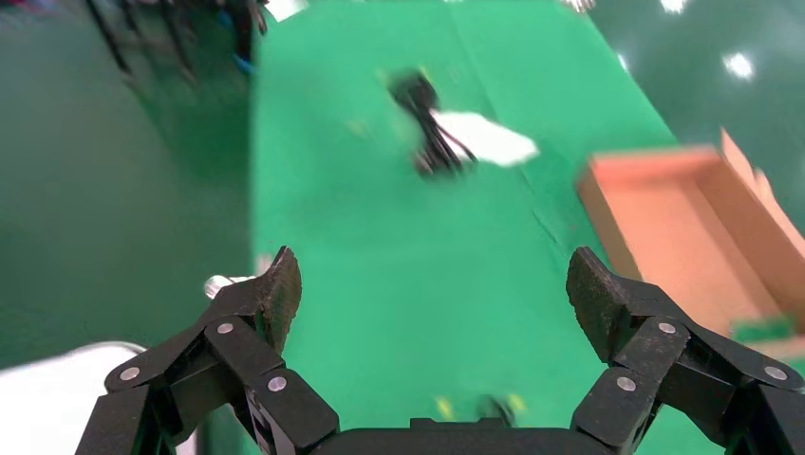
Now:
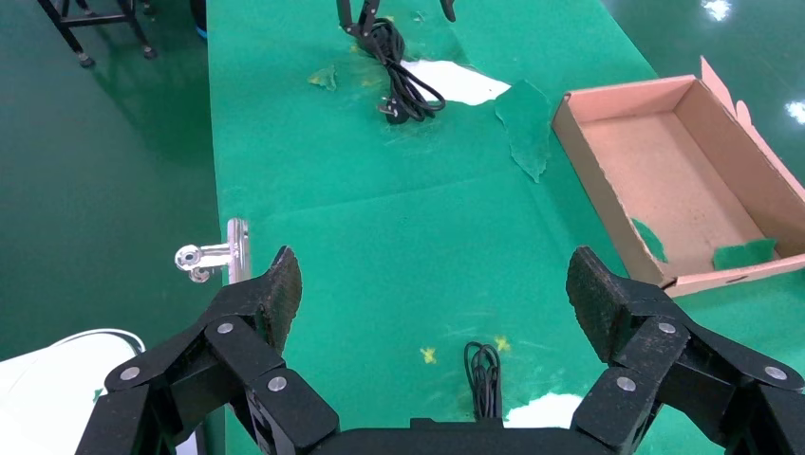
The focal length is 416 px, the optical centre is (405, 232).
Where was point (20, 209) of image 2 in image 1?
[51, 215]
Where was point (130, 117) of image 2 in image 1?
[165, 136]
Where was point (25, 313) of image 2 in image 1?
[42, 317]
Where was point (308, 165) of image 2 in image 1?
[340, 208]
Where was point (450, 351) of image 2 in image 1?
[464, 405]
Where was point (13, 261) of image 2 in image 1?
[38, 265]
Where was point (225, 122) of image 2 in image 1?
[264, 160]
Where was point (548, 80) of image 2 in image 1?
[573, 142]
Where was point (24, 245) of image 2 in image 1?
[50, 251]
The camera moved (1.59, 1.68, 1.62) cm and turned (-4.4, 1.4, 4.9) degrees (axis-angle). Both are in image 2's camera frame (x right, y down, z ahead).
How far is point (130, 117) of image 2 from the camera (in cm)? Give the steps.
Same point in image 1: (165, 136)
Lens distortion: small
With the camera's turn undone = (165, 136) rotated by (4.4, -1.4, -4.9) degrees = (137, 122)
Disparity in x = 137 - 130 = 7 px, too small to triangulate
Depth: about 135.1 cm
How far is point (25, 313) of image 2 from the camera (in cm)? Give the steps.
Same point in image 1: (42, 317)
Lens distortion: small
With the camera's turn undone = (42, 317) rotated by (4.4, -1.4, -4.9) degrees = (37, 317)
Disparity in x = 37 - 25 = 12 px
Pixels from centre = 37 - 405 = -368 px
Depth = (focal length * move right - pixels from centre * move ahead) / disparity = (416 * 1.59 - (-368) * 1.62) / 12 = (661.44 - (-596.16)) / 12 = 1257.6 / 12 = 104.8 cm
